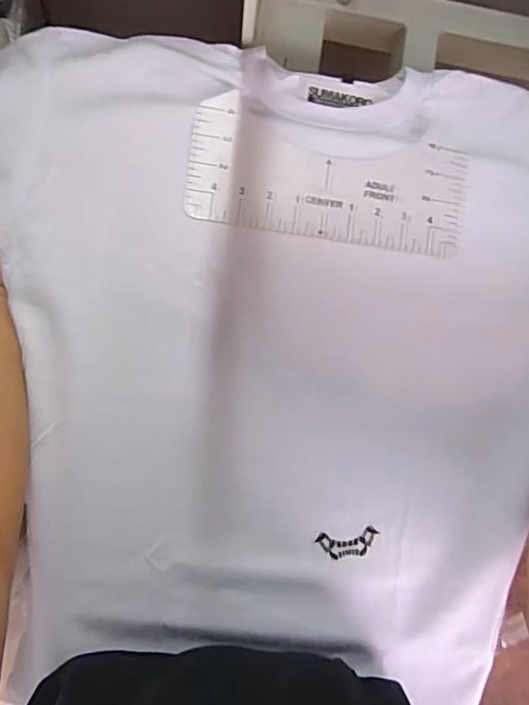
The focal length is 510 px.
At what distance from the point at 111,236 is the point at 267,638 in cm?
37.8

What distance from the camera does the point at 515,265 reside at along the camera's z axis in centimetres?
48.2

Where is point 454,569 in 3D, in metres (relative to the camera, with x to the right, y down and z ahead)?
(0.170, 0.194, 0.461)

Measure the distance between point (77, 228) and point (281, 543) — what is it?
32.6cm

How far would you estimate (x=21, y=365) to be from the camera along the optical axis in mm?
427

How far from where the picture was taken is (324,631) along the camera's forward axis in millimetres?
457

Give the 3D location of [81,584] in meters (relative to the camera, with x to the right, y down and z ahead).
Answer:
(-0.155, 0.197, 0.436)

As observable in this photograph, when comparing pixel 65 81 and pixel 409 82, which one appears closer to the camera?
pixel 65 81

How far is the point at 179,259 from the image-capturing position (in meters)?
0.46

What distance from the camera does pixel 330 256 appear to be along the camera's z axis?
1.517 ft

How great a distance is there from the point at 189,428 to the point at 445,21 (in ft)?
1.89

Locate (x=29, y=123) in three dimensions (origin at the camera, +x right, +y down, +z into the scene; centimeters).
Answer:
(-19.8, -19.3, 43.3)

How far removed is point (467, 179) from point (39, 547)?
0.51 m

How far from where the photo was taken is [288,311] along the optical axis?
18.14 inches

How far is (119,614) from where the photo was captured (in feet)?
1.45

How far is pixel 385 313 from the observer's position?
470 mm

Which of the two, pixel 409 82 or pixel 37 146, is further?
pixel 409 82

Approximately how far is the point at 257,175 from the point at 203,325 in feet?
0.48

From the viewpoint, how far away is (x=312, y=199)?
1.547 ft

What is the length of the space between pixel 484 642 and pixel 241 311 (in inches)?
14.71
